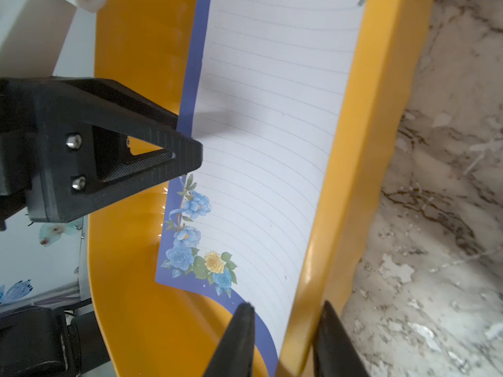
Answer left or right: which side of the hand is the shallow yellow-orange plastic tray located at [162, 325] on in the photo?

left

Which vertical direction in the image should the gripper move in to avoid contact with the shallow yellow-orange plastic tray located at [162, 325]?

up

Is advancing the gripper 20 cm too little to take its fingertips up to the shallow yellow-orange plastic tray located at [162, 325]? True or false?

false

